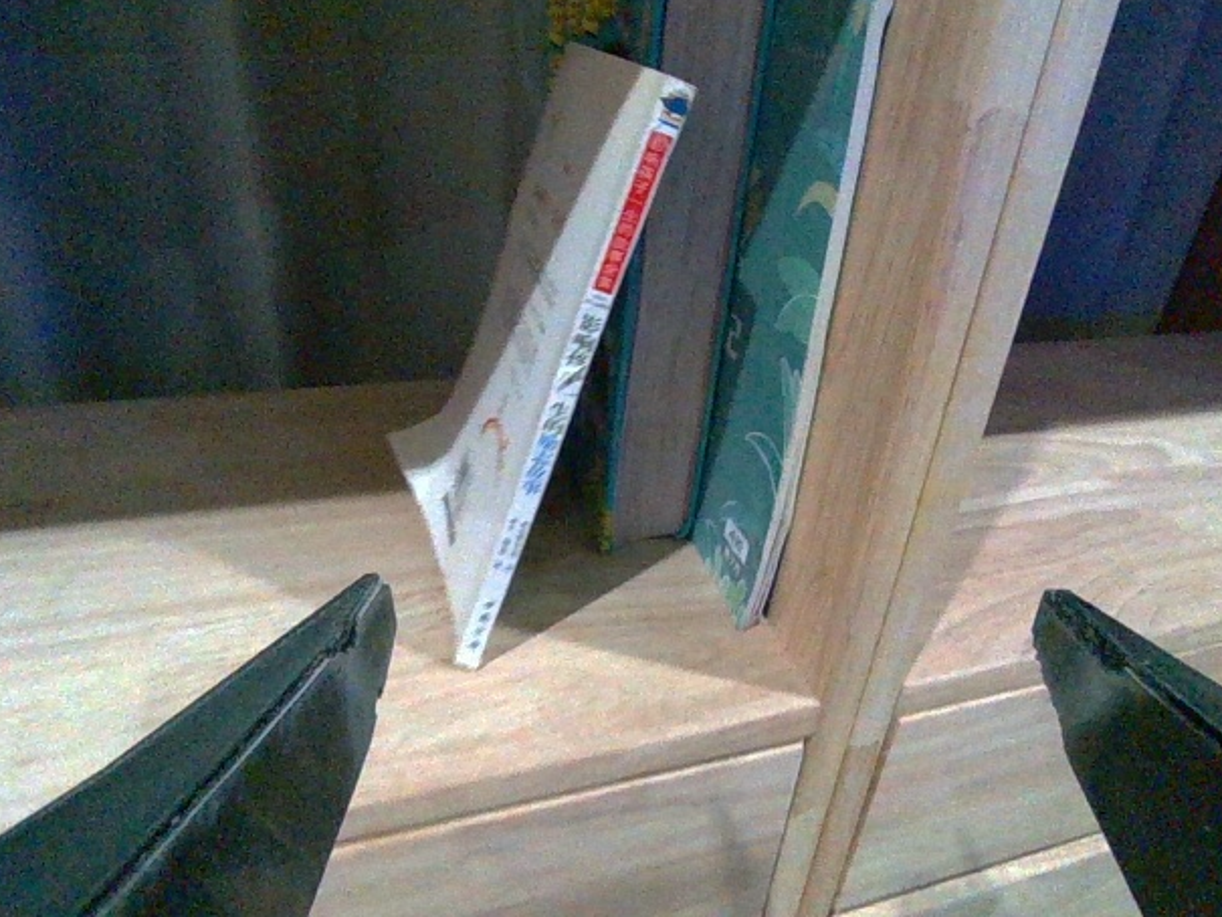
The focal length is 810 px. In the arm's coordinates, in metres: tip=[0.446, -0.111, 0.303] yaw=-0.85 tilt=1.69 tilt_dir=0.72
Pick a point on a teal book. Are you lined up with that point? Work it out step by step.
Teal book: at (827, 37)
Going straight down, the gripper lands: below the picture
Error right in the picture ≈ 0.043 m
Error up in the picture ≈ 0.178 m
Picture right, in the arm's axes = (cos(yaw), sin(yaw)) = (cos(-0.85), sin(-0.85)) = (0.660, -0.751)
Picture up, in the arm's axes = (-sin(yaw), cos(yaw)) = (0.751, 0.660)
Move = error right × picture right + error up × picture up = 0.043 × (0.660, -0.751) + 0.178 × (0.751, 0.660) = (0.162, 0.085) m
New position = tip + move = (0.446, -0.111) + (0.162, 0.085) = (0.608, -0.026) m
Distance to move = √(0.162² + 0.085²) = 0.183 m
Lined up (within 0.02 m)? 0.183 ≥ 0.02, so no
